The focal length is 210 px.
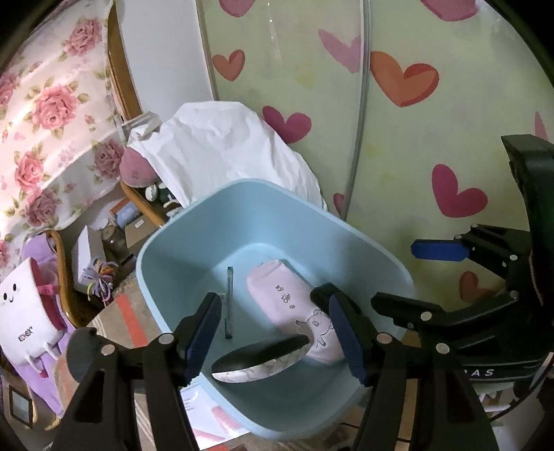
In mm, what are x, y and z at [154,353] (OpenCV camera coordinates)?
(-46, 43, 64)

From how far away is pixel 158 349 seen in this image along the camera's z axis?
67 mm

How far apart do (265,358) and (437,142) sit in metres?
0.640

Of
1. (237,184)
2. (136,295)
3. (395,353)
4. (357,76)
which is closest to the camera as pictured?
(395,353)

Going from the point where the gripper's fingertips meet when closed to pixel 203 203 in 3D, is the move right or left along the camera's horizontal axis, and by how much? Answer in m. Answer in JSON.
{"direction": "left", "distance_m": 0.112}

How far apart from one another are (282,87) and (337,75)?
0.767ft

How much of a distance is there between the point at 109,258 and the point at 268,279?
2.404ft

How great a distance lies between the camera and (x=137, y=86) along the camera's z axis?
1.956 ft

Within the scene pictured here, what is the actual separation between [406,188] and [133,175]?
35.61 inches

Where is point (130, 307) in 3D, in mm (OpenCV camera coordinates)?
(-315, 149, 377)

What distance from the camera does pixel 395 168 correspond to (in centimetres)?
57.4

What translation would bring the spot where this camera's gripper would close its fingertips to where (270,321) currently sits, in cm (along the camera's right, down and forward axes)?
(-0.4, 10.1, 21.1)

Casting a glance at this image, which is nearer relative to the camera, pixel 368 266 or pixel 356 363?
pixel 356 363

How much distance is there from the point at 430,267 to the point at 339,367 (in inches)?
26.50

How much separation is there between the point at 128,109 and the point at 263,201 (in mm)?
827

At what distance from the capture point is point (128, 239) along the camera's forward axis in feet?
2.225

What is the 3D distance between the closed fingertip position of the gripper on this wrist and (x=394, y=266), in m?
0.175

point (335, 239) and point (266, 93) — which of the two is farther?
point (266, 93)

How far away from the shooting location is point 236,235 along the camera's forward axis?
0.413m

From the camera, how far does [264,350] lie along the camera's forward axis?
19.8cm

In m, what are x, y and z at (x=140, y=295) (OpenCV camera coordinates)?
(-0.297, 0.122, 0.398)

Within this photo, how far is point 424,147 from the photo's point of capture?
1.487 feet

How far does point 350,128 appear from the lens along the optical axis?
0.573 meters

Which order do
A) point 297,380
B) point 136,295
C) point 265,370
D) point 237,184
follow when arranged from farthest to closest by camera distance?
point 136,295
point 237,184
point 297,380
point 265,370

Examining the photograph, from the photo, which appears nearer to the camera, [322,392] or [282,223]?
[322,392]

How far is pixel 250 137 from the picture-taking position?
0.707 metres

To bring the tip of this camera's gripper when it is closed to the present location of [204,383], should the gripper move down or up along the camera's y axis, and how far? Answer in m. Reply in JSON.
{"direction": "down", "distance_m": 0.101}
